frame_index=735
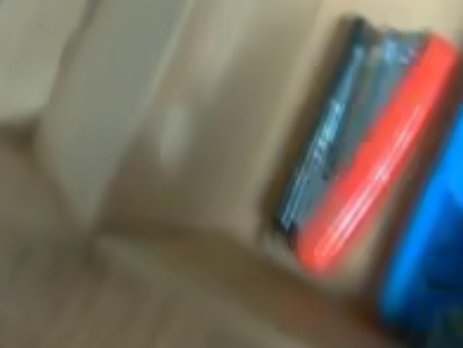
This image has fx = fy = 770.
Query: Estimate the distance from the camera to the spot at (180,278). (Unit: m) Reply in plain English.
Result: I'd estimate 0.24 meters.
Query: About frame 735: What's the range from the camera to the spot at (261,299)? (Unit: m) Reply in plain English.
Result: The depth is 0.26 meters.
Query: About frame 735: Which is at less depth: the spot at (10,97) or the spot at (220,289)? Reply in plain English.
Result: It looks like the spot at (220,289) is nearer.
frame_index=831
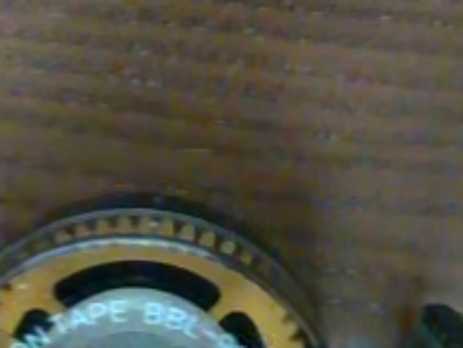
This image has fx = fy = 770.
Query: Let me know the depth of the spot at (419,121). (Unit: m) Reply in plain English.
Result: Roughly 0.09 meters.
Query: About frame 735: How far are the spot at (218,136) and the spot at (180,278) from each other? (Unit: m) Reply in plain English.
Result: Close to 0.08 meters.
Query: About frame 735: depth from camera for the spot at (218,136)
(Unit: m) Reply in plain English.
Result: Estimated at 0.31 meters.
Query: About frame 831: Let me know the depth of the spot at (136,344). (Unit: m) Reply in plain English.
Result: Close to 0.08 meters.
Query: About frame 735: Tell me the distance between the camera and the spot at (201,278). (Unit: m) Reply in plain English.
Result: 0.25 meters.
